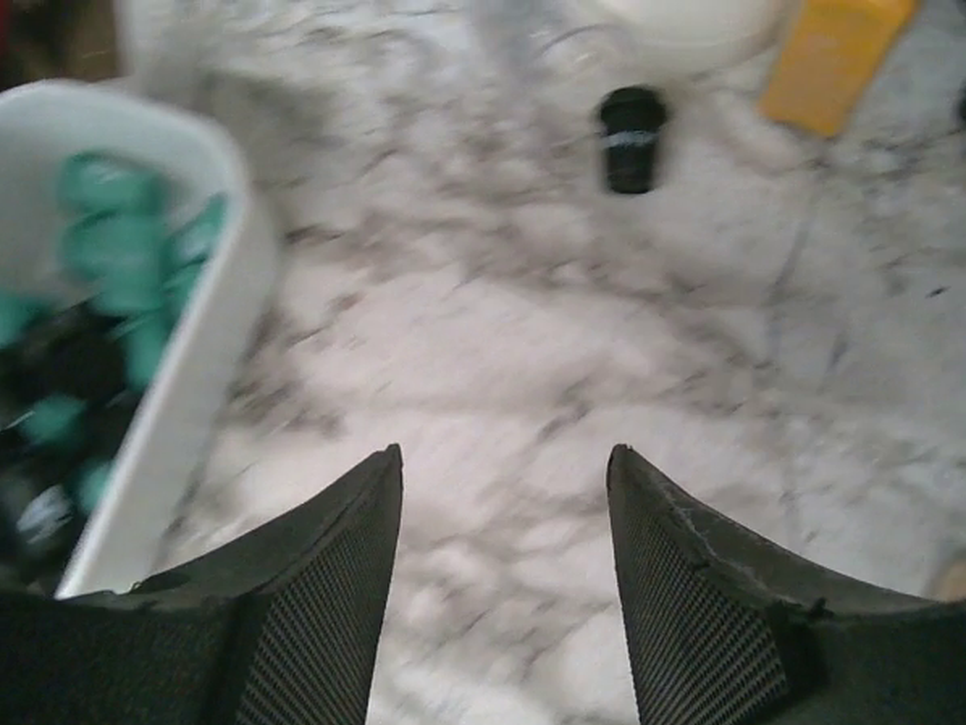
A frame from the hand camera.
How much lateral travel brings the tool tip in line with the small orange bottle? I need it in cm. right by 13.5 cm
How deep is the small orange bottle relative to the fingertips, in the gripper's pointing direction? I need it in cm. ~18.6 cm
